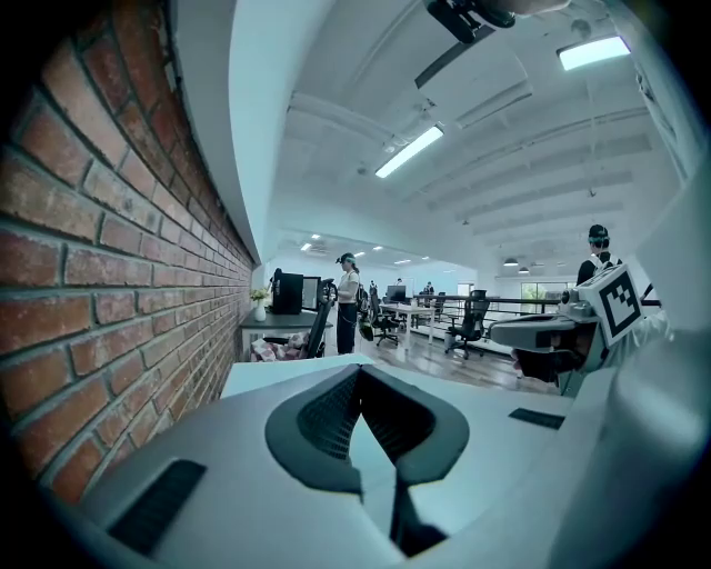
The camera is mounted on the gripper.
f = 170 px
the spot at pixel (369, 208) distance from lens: 341.9 cm
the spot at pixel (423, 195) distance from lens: 350.2 cm
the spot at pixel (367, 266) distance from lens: 485.5 cm
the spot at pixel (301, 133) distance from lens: 164.4 cm
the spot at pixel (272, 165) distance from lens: 142.0 cm
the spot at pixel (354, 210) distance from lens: 325.6 cm
